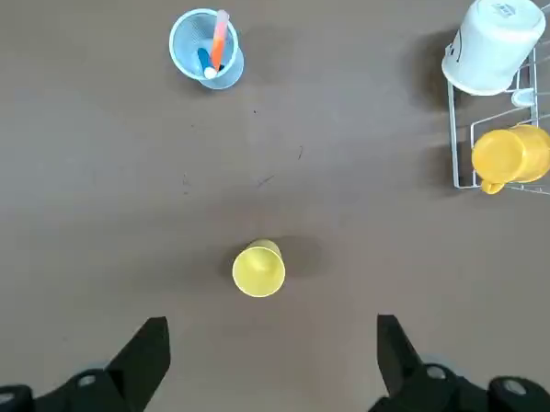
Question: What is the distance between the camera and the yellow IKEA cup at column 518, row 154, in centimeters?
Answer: approx. 41.1 centimeters

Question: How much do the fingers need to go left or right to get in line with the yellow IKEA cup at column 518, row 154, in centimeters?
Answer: 26.7 centimeters to the right

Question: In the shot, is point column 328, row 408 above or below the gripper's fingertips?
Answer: below

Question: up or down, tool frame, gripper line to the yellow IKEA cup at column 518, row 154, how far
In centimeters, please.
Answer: 7.0 centimeters up

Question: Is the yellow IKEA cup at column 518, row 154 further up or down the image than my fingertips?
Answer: up

